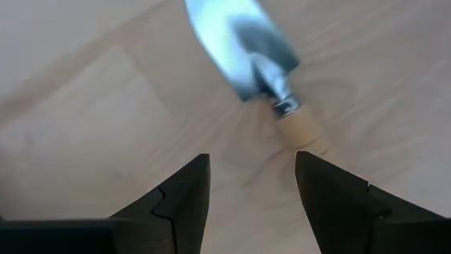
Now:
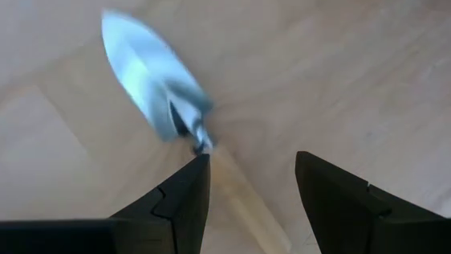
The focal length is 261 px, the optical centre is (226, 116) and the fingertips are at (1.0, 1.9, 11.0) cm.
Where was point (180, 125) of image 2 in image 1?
[261, 85]
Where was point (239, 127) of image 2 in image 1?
[325, 86]
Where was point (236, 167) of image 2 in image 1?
[319, 128]
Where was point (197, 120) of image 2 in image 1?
[280, 79]
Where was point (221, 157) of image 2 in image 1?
[303, 117]
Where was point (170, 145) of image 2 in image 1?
[249, 105]
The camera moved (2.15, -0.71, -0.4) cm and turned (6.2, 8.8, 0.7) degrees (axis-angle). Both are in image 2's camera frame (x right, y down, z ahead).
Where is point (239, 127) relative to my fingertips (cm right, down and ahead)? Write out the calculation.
Match in image 1: (325, 86)
Lens distortion: small
Corrected for the turn = (325, 86) rotated by (-6.2, -8.8, -0.7) degrees = (281, 114)
Disparity in x = 281 - 239 = 42 px
Pixels from centre = 281 - 226 = 55 px
Depth = (focal length × move right - pixels from centre × move ahead) / disparity = (261 × 2.15 - 55 × (-0.4)) / 42 = (561.15 - (-22)) / 42 = 583.15 / 42 = 13.9 cm
Right of the camera = (x - centre x) × depth / focal length = (239 - 226) × 13.9 / 261 = 0.7 cm
Down from the camera = (y - centre y) × depth / focal length = (127 - 116) × 13.9 / 261 = 0.6 cm
Offset = (right, down, depth) - fingertips = (0.7, 0.6, 13.9) - (1.0, 1.9, 11.0) = (-0.3, -1.3, 2.9) cm
Between the fingers? no
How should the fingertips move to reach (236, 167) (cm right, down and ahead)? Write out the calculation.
Match in image 1: (319, 128)
Lens distortion: small
Corrected for the turn = (319, 128) rotated by (-6.2, -8.8, -0.7) degrees = (277, 155)
Disparity in x = 277 - 236 = 41 px
Pixels from centre = 277 - 226 = 51 px
Depth = (focal length × move right - pixels from centre × move ahead) / disparity = (261 × 2.15 - 51 × (-0.4)) / 41 = (561.15 - (-20.4)) / 41 = 581.55 / 41 = 14.2 cm
Right of the camera = (x - centre x) × depth / focal length = (236 - 226) × 14.2 / 261 = 0.5 cm
Down from the camera = (y - centre y) × depth / focal length = (167 - 116) × 14.2 / 261 = 2.8 cm
Offset = (right, down, depth) - fingertips = (0.5, 2.8, 14.2) - (1.0, 1.9, 11.0) = (-0.5, 0.9, 3.2) cm
Between the fingers? no
